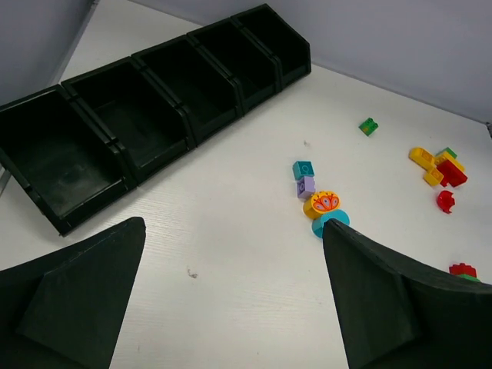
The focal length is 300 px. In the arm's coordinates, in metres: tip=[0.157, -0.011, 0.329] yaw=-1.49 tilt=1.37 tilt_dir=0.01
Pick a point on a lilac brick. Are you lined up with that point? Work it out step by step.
Lilac brick: at (306, 190)
Where the gripper would land if lowered vertically: (168, 299)
Error right in the image ~ 0.219 m
Error up in the image ~ 0.191 m
Image right, in the arm's axes = (cos(yaw), sin(yaw)) = (cos(-1.49), sin(-1.49)) = (0.081, -0.997)
Image up, in the arm's axes = (-sin(yaw), cos(yaw)) = (0.997, 0.081)
Move = error right * image right + error up * image up = 0.219 * (0.081, -0.997) + 0.191 * (0.997, 0.081) = (0.208, -0.203) m
New position = tip + move = (0.157, -0.011) + (0.208, -0.203) = (0.365, -0.214) m
Length of the move = sqrt(0.208**2 + (-0.203)**2) = 0.291 m
Lined up (within 0.02 m)? 0.291 >= 0.02, so no
